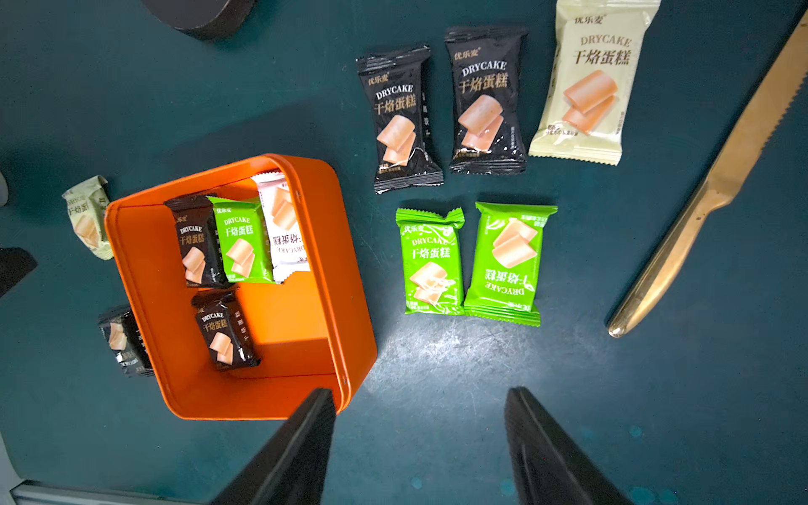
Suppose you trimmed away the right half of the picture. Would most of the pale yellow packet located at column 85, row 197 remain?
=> yes
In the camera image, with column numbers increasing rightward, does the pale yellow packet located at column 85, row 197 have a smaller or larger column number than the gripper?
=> smaller
